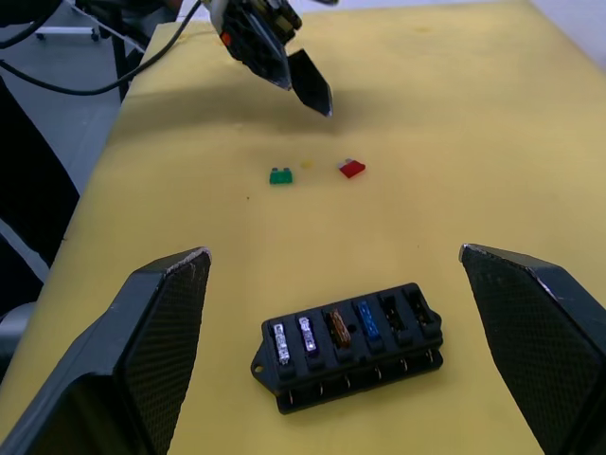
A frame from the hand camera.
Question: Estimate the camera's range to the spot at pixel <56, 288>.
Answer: 24.7 cm.

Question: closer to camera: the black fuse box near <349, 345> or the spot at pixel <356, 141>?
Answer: The black fuse box near <349, 345>.

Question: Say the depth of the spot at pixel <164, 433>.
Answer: 6.9 cm.

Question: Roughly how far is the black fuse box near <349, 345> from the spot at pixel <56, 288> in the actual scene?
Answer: 20.0 cm.

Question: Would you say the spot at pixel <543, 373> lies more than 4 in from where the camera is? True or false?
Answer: False.

